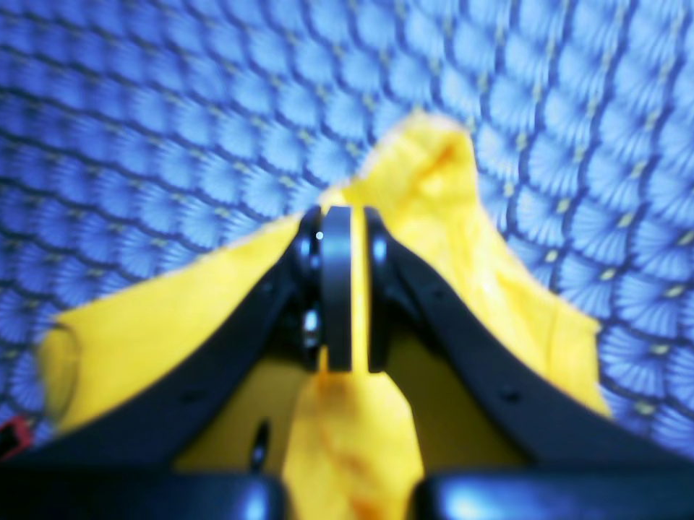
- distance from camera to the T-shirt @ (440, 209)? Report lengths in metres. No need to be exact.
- Approximately 0.21 m.
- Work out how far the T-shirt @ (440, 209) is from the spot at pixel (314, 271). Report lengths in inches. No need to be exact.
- I'd say 5 in.
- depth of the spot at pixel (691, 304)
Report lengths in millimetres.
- Somewhere near 192 mm.
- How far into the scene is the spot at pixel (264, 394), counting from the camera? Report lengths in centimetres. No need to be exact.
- Roughly 7 cm.
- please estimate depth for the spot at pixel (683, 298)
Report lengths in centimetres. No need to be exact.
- That's 19 cm.
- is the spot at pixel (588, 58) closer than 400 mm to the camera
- yep
